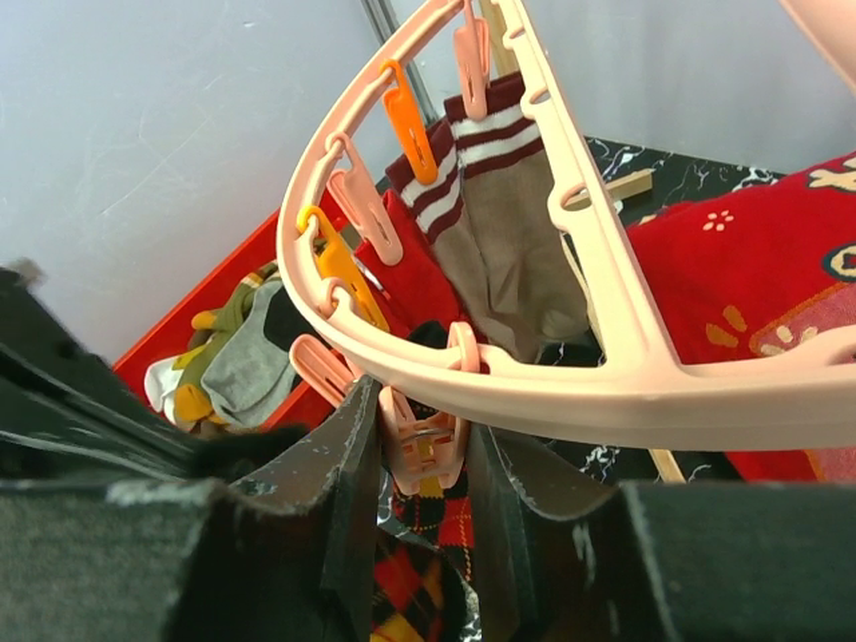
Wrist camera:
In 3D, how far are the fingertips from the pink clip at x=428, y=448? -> about 0.022 metres
